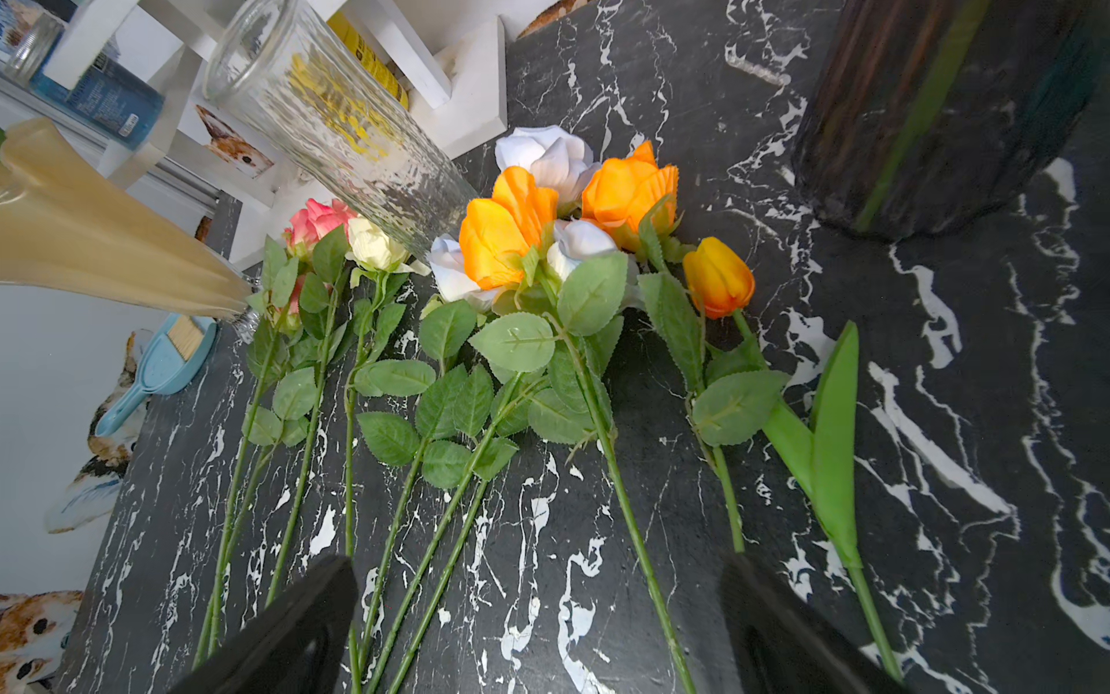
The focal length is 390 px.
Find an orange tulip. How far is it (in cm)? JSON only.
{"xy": [718, 276], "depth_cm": 21.9}
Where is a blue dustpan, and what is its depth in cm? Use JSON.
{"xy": [163, 374], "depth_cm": 56.1}
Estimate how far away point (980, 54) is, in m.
0.13
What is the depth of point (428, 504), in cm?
30.7
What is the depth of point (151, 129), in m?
0.39
